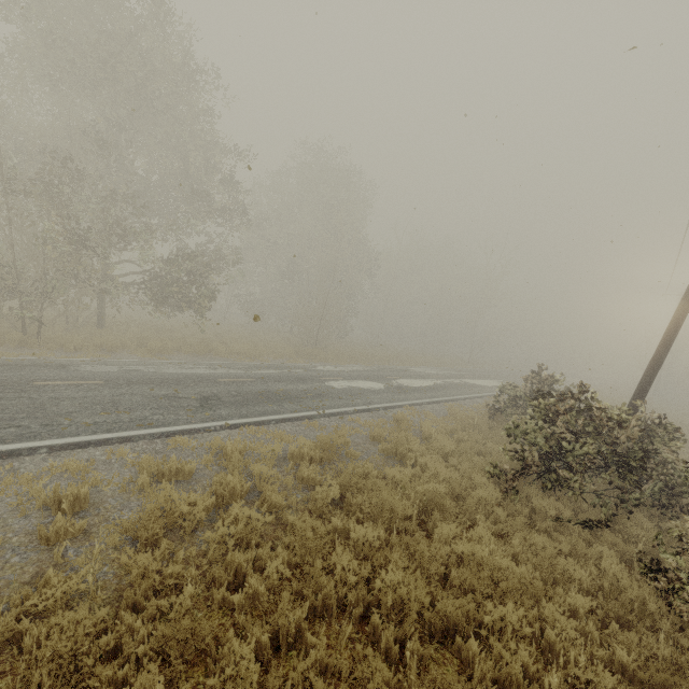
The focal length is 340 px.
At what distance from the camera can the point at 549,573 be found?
539cm

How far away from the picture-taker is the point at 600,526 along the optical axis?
21.3ft

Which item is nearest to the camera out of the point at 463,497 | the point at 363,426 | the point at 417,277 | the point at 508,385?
the point at 463,497

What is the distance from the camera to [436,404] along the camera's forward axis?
16.2m

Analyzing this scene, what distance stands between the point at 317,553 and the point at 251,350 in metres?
15.9

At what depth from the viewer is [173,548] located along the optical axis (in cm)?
472

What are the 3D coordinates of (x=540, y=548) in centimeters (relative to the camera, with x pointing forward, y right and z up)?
(567, 323, -336)

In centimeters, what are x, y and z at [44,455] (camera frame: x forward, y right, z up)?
(617, -537, -200)

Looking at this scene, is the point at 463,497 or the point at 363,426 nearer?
the point at 463,497

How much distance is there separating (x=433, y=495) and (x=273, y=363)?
43.6 feet

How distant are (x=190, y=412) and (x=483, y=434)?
32.0ft

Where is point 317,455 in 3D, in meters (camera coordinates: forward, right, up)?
(7.64, -0.61, -2.47)

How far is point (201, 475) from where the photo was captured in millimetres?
6559

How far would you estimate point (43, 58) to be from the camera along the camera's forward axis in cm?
1395

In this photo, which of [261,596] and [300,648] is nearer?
[300,648]

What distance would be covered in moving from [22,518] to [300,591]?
154 inches

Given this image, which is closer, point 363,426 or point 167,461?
point 167,461

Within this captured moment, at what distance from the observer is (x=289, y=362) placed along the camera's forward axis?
20.2m

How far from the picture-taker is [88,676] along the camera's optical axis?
9.71 ft

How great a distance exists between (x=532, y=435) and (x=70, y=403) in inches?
418

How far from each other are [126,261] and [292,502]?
55.1 feet

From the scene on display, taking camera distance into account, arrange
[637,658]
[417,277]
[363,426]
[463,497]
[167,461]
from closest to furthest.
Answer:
[637,658], [167,461], [463,497], [363,426], [417,277]

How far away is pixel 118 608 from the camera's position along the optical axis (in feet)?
12.6
